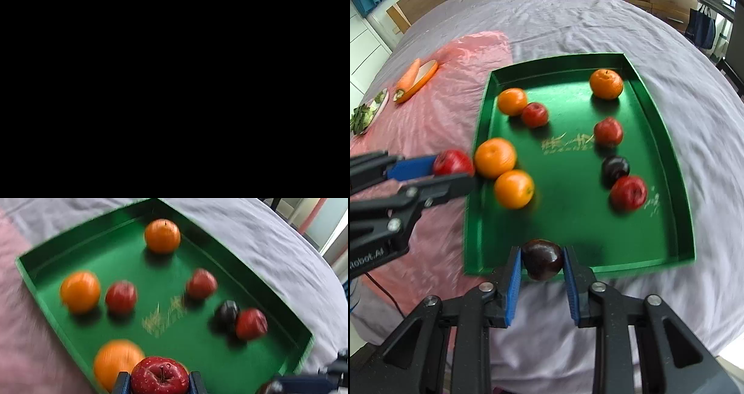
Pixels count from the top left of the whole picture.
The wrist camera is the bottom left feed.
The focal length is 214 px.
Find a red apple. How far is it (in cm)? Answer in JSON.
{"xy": [160, 387], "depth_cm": 10.1}
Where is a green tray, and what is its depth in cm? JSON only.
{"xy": [45, 283], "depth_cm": 22.1}
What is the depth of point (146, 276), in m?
0.246
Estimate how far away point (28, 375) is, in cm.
16.6
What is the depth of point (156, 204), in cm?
29.0
